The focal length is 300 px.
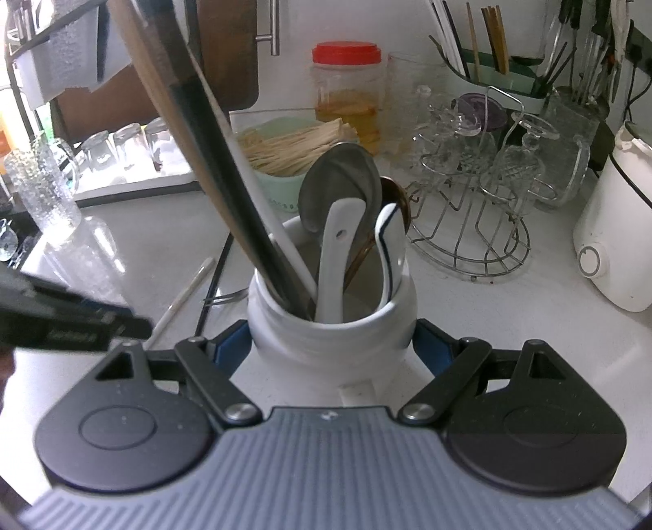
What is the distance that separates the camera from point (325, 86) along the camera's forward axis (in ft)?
1.137

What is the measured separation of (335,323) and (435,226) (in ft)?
0.818

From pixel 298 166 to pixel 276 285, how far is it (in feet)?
0.756

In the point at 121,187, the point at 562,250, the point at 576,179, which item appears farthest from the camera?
the point at 121,187

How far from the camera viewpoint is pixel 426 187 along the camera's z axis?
36.2 cm

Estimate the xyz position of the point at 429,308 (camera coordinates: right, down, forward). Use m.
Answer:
(0.087, 0.049, 0.251)

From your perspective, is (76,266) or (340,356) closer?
(340,356)

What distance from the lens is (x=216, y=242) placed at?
30.7cm

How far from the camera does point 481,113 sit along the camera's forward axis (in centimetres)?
24.6

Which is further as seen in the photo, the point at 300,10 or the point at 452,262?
the point at 300,10

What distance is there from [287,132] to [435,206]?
20.6 cm

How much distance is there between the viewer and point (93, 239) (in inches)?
12.34

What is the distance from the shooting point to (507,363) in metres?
0.078

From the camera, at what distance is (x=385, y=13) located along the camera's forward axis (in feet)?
1.064

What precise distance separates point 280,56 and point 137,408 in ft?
1.511

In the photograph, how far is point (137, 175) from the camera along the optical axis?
37.7cm

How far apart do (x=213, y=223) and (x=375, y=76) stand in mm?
272

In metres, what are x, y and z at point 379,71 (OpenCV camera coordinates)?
(0.064, -0.233, 0.335)

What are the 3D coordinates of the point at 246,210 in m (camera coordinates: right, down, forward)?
(-0.020, -0.010, 0.069)

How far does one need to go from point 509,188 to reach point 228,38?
1.307 ft

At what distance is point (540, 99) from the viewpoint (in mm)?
304

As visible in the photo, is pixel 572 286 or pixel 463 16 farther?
pixel 463 16

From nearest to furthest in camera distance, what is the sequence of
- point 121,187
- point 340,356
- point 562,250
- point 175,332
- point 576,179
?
1. point 340,356
2. point 175,332
3. point 576,179
4. point 562,250
5. point 121,187
